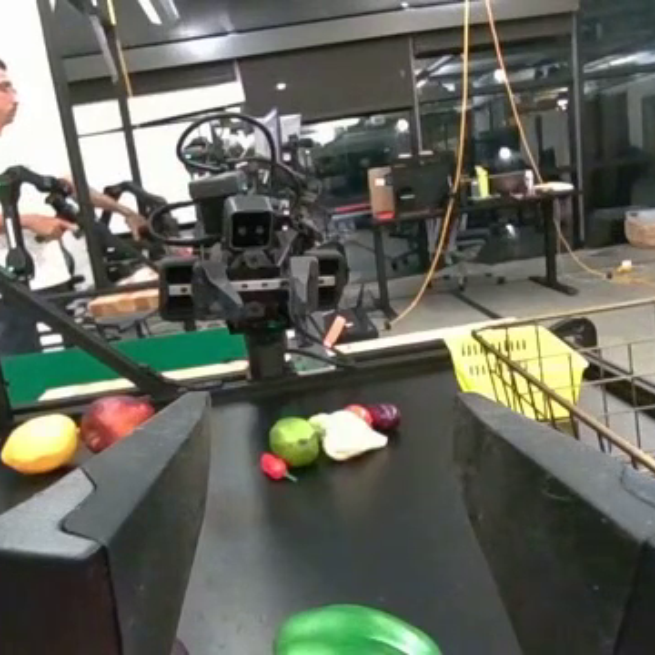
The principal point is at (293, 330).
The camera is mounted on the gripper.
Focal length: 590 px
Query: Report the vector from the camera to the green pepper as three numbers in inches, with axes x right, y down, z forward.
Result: (0.8, 5.1, 9.9)
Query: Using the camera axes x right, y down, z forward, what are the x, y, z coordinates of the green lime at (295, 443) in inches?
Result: (0.2, 4.3, 21.4)
